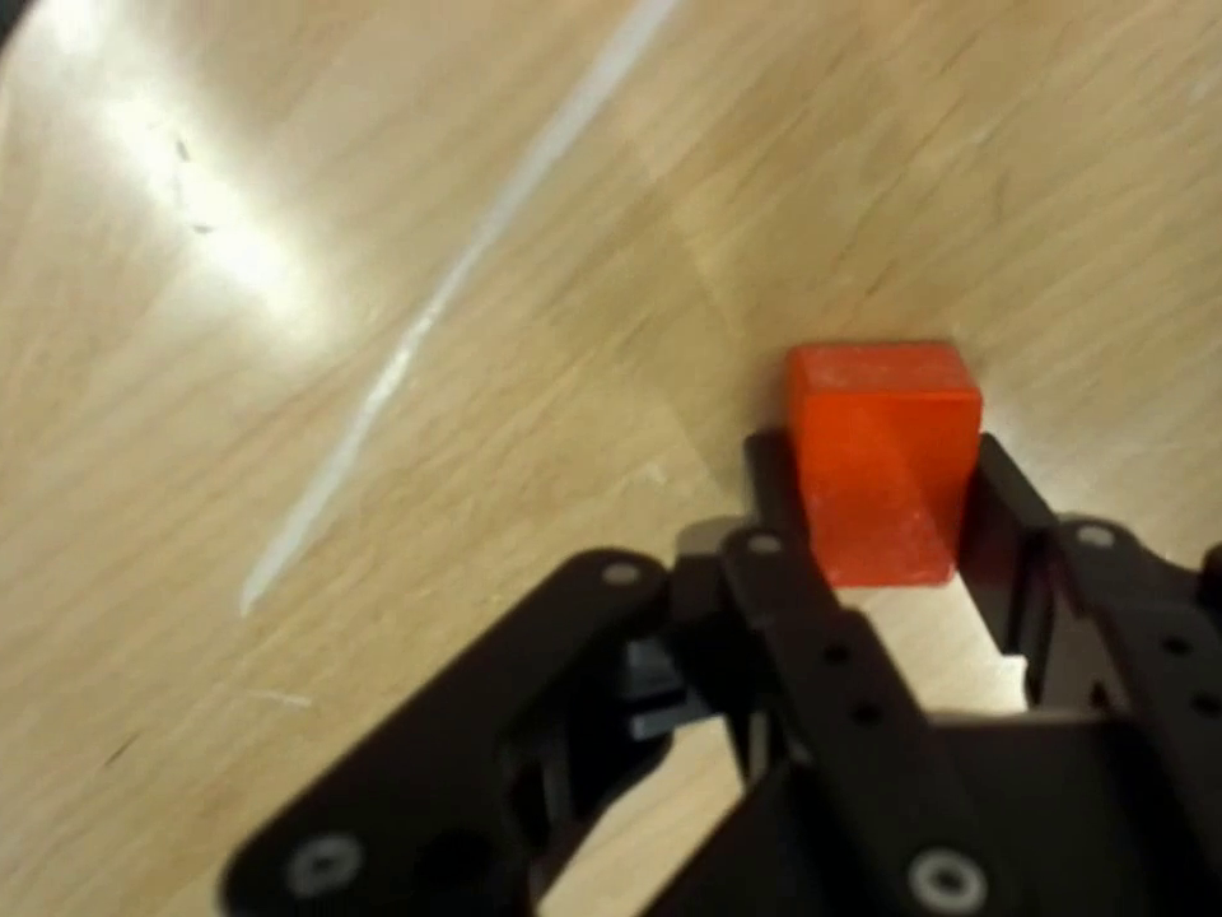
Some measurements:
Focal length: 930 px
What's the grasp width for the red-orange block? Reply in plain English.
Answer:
The red-orange block: about 2.8 cm.
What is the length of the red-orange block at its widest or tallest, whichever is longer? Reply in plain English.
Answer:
I make the red-orange block about 4.0 cm.
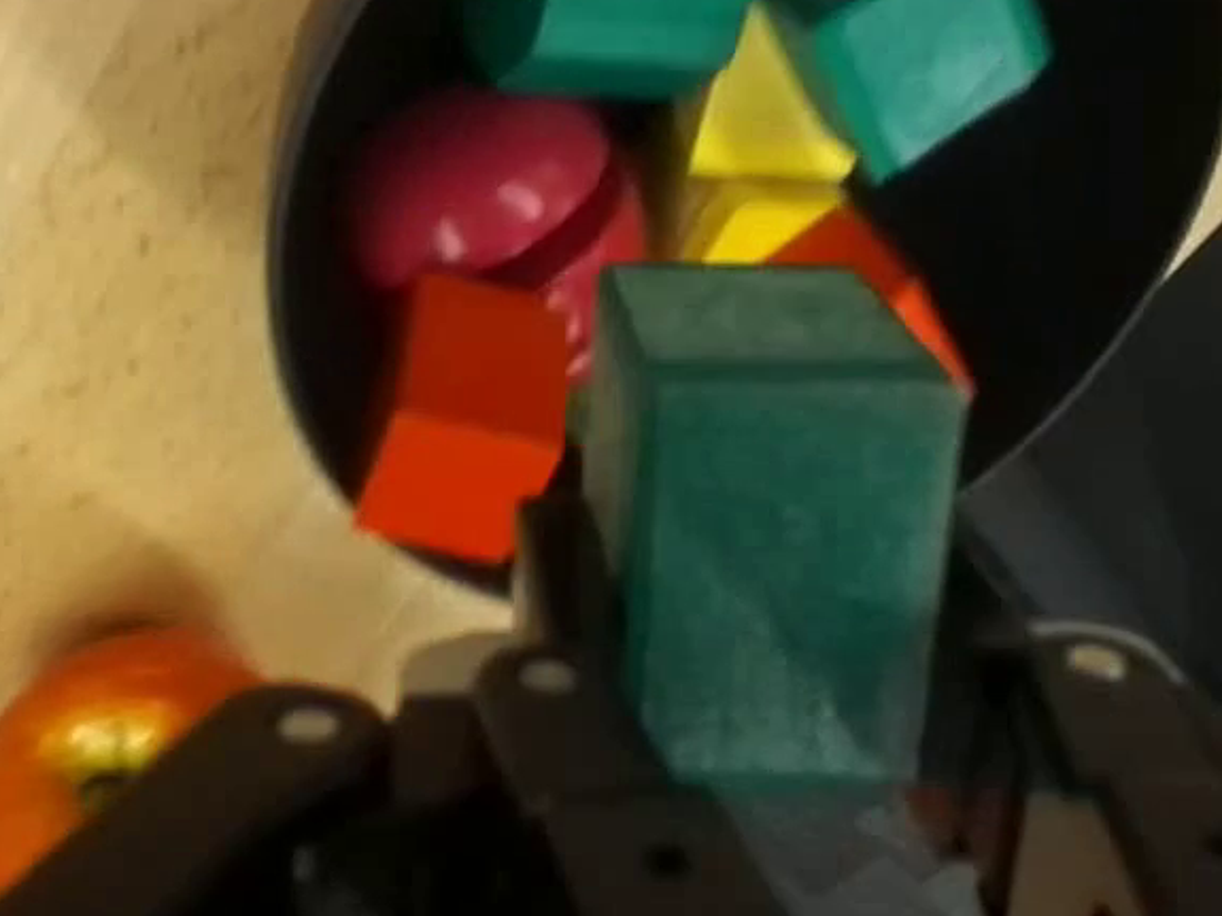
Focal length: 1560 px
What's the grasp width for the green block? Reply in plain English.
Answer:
The green block: about 3.2 cm.
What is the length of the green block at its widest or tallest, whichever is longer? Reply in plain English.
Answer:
I make the green block about 5.4 cm.
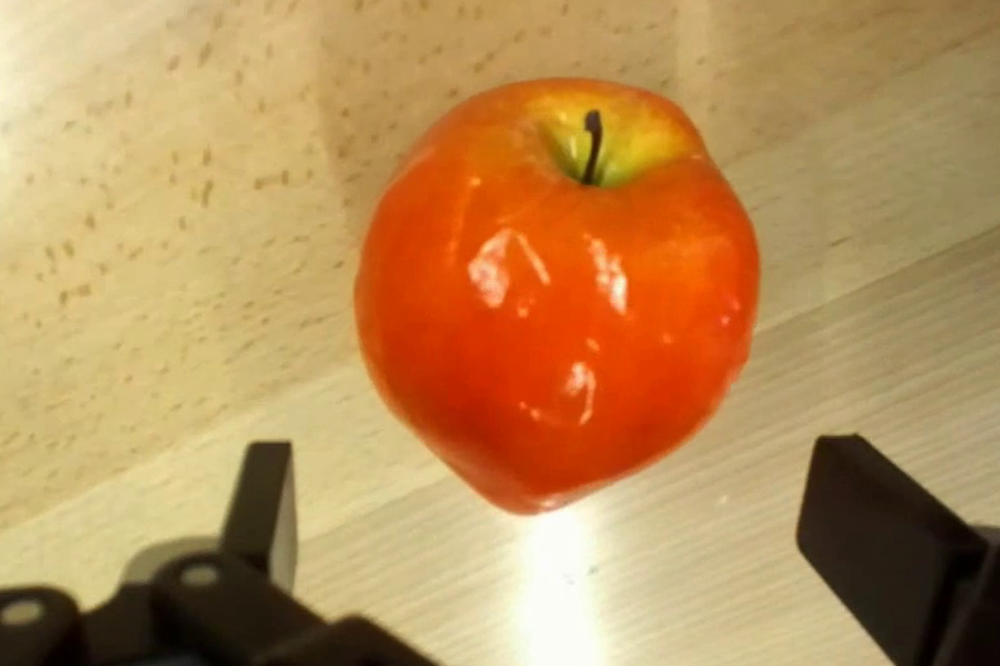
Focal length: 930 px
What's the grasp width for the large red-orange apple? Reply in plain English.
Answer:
The large red-orange apple: about 7.6 cm.
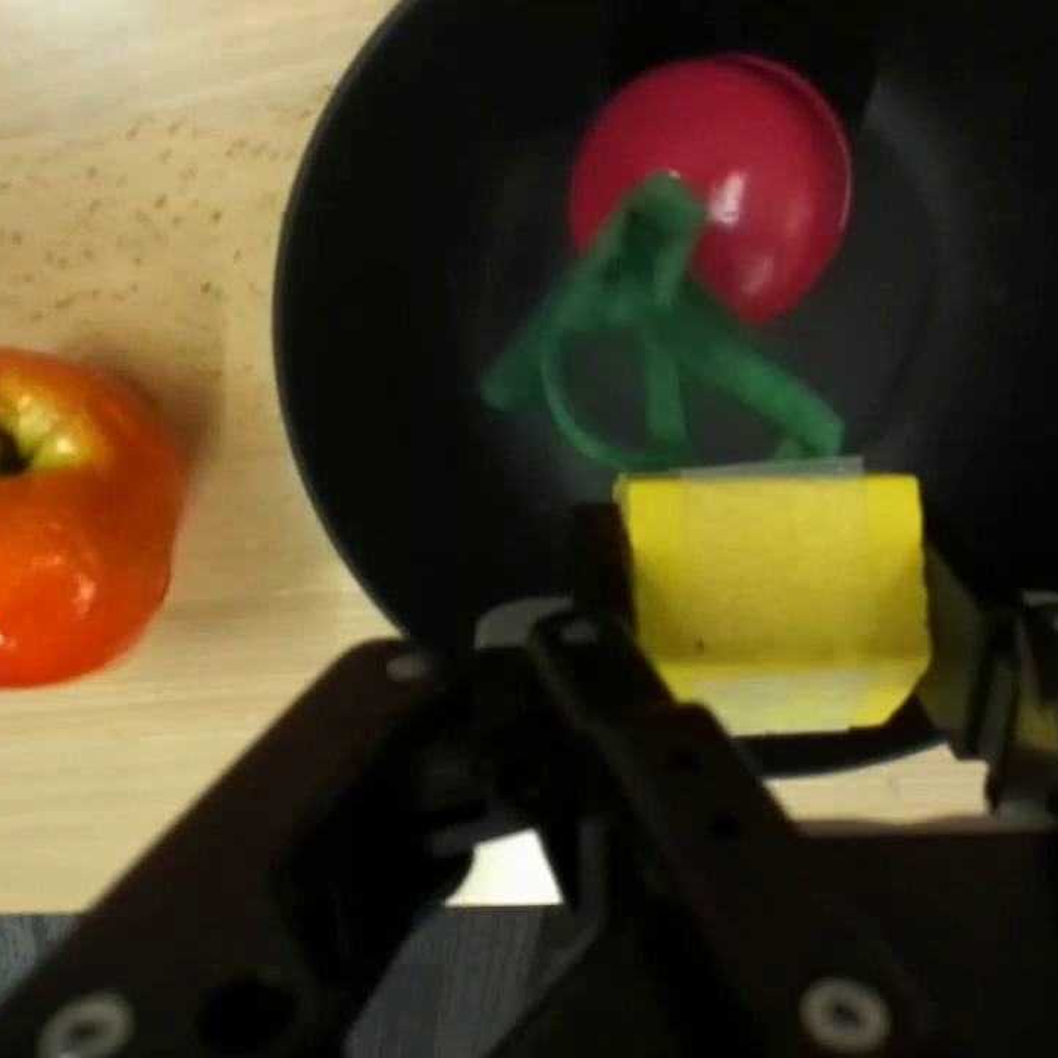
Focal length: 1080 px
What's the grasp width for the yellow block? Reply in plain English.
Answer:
The yellow block: about 4.1 cm.
